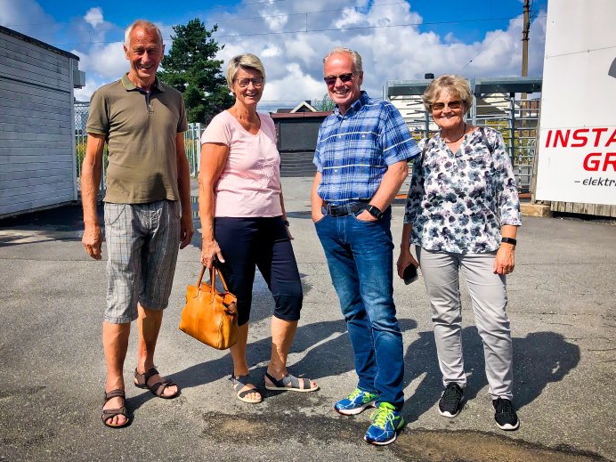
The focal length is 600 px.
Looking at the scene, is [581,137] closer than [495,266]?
No

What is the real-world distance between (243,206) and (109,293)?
0.87m

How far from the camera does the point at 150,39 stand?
3179 millimetres

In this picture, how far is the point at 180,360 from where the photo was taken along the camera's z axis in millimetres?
4175

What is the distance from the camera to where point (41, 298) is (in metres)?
5.73

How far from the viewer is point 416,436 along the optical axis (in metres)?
3.05

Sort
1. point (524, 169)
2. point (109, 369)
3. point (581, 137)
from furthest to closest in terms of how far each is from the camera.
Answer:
point (524, 169), point (581, 137), point (109, 369)

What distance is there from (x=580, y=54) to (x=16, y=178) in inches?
445

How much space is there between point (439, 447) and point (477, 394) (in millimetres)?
735

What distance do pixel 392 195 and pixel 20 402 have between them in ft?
7.89

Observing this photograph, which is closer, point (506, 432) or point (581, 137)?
point (506, 432)

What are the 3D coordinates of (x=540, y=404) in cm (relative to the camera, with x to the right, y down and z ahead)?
(132, 98, 342)

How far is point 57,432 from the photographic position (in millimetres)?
3065

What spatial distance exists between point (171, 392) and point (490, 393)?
5.95 ft

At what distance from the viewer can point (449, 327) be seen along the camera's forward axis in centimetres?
336

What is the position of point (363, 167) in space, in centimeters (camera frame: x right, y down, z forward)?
(28, -32, 307)

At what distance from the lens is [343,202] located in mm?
3121

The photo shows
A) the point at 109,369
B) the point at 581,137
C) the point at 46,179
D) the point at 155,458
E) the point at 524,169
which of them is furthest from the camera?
the point at 524,169

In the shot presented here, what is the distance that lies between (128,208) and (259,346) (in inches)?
67.0

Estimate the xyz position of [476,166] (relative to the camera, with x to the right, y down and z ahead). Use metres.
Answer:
(0.88, -0.33, 3.13)

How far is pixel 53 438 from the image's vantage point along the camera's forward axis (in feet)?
9.83

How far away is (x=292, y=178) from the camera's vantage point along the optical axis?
2532 cm

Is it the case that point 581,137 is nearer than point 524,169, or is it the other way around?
point 581,137
